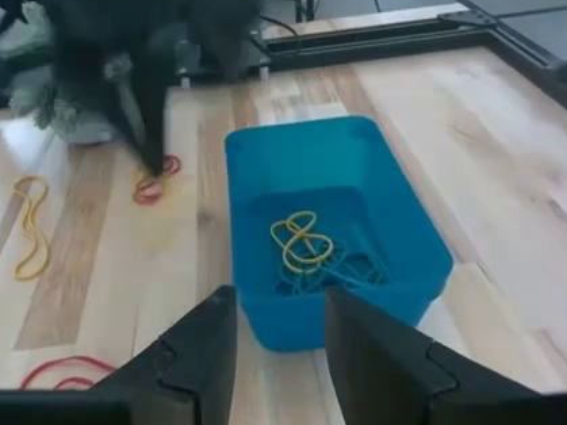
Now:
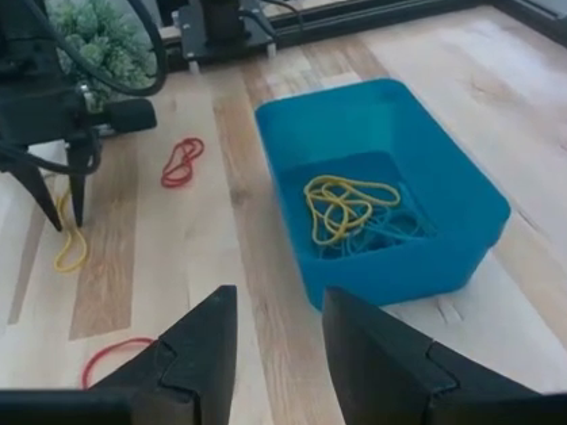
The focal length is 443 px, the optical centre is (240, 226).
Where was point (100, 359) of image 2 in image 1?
[41, 372]
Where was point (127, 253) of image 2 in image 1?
[87, 267]
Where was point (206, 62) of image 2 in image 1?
[198, 80]
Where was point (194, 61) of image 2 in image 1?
[186, 77]
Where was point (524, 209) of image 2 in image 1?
[483, 260]
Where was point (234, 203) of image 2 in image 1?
[200, 226]
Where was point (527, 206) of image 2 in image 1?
[486, 257]
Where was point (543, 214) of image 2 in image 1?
[501, 267]
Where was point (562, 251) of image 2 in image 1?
[513, 307]
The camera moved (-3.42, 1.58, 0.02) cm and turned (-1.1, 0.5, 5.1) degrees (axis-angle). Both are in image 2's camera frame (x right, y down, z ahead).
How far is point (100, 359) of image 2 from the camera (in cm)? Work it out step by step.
In image 1: (41, 372)
Lens distortion: small
Without the rotation = (41, 372) rotated by (1.1, -0.5, -5.1) degrees = (51, 380)
Parallax in x = 51 - 100 = -49 px
Pixels from centre = 51 - 240 = -189 px
Depth = (focal length * move right - pixels from centre * move ahead) / parallax = (443 * (-3.42) - (-189) * 0.02) / (-49) = (-1515.06 - (-3.78)) / (-49) = -1511.28 / (-49) = 30.8 cm
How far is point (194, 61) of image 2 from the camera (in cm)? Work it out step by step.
In image 1: (186, 77)
Lens distortion: small
Without the rotation = (186, 77) rotated by (1.1, -0.5, -5.1) degrees = (168, 73)
Parallax in x = 168 - 194 = -26 px
Pixels from centre = 168 - 240 = -72 px
Depth = (focal length * move right - pixels from centre * move ahead) / parallax = (443 * (-3.42) - (-72) * 0.02) / (-26) = (-1515.06 - (-1.44)) / (-26) = -1513.62 / (-26) = 58.2 cm
